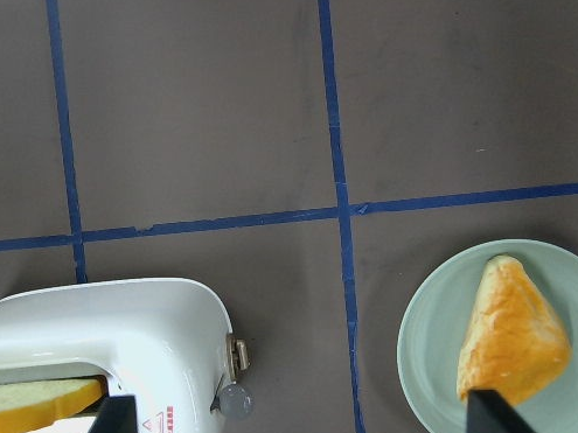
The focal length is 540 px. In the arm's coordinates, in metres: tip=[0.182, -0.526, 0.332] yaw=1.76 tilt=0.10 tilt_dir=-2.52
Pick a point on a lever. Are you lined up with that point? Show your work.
Lever: pixel (241, 354)
Where the gripper would land: (288, 271)
Offset right in the picture ≈ -0.041 m
Offset up in the picture ≈ -0.065 m
Picture right, in the arm's axes = (cos(yaw), sin(yaw)) = (cos(1.76), sin(1.76)) = (-0.188, 0.982)
Picture up, in the arm's axes = (-sin(yaw), cos(yaw)) = (-0.982, -0.188)
Move = offset right × picture right + offset up × picture up = -0.041 × (-0.188, 0.982) + (-0.065) × (-0.982, -0.188) = (0.072, -0.028) m
New position = tip + move = (0.182, -0.526) + (0.072, -0.028) = (0.254, -0.554) m
Length of the move = √(0.072² + (-0.028)²) = 0.077 m
Lined up (within 0.02 m)? 0.077 ≥ 0.02, so no
